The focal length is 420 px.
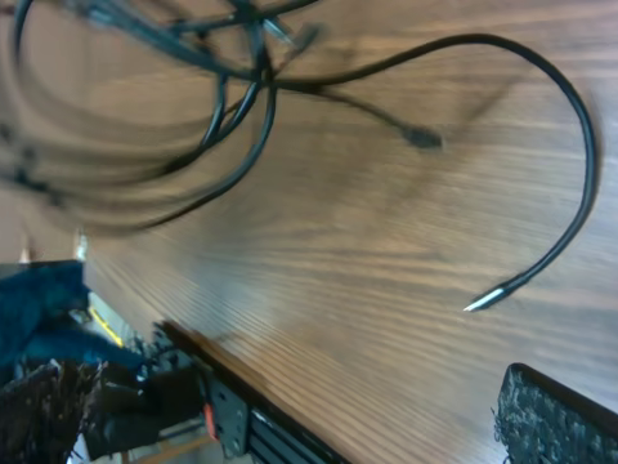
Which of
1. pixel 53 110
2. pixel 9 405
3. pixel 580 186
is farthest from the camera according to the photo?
pixel 53 110

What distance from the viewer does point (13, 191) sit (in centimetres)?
80.2

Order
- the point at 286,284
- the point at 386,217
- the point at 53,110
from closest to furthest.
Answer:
1. the point at 386,217
2. the point at 286,284
3. the point at 53,110

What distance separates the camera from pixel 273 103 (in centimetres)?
43.1

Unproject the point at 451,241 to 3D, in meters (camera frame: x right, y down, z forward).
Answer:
(0.101, 0.007, 0.299)

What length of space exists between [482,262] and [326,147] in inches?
6.68

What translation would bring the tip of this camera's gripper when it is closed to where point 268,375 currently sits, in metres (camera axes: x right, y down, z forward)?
(-0.042, 0.121, 0.358)

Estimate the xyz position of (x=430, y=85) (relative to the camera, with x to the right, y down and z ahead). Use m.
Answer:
(0.088, -0.106, 0.305)

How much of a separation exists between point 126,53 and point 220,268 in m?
0.442

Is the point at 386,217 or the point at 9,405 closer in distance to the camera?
the point at 9,405

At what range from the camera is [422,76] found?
1.015ft

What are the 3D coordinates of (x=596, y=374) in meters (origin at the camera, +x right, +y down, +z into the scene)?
(0.163, 0.081, 0.240)

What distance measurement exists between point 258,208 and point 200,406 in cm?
23.8

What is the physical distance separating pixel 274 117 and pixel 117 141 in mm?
441

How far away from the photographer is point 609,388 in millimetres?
236

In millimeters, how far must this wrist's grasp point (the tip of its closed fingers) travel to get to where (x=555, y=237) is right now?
219

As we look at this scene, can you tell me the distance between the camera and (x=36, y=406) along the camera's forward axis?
74mm

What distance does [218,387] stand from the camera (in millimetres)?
476

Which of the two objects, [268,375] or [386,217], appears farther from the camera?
[268,375]

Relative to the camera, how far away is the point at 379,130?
33.9 centimetres

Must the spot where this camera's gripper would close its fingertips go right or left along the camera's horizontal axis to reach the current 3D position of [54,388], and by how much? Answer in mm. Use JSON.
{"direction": "left", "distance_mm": 47}

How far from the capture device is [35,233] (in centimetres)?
84.2

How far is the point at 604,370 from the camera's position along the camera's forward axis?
0.777 feet

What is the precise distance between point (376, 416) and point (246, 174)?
0.279 meters

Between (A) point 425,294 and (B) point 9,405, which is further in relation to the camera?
(A) point 425,294

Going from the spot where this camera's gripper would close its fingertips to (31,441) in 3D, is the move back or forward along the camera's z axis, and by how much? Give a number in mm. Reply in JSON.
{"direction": "back", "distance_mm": 21}

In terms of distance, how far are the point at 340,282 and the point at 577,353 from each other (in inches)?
7.23
